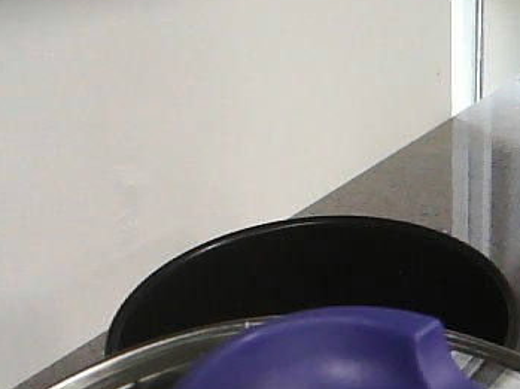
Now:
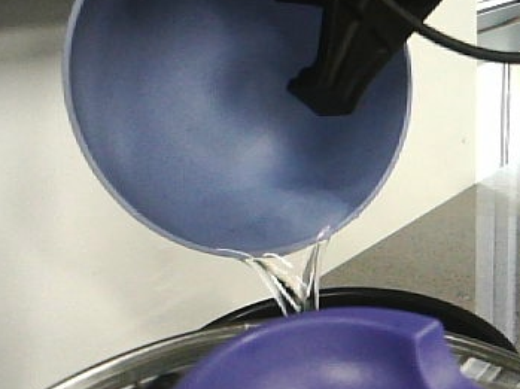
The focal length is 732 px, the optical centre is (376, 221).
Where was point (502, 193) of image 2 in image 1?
[478, 126]
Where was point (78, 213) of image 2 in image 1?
[33, 148]
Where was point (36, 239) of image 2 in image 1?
out of view
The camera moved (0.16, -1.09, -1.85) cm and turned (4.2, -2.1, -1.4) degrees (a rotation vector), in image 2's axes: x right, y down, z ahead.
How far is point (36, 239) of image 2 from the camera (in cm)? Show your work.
Match in image 1: out of view, so can't triangulate
Depth by eye ~ 47.4 cm
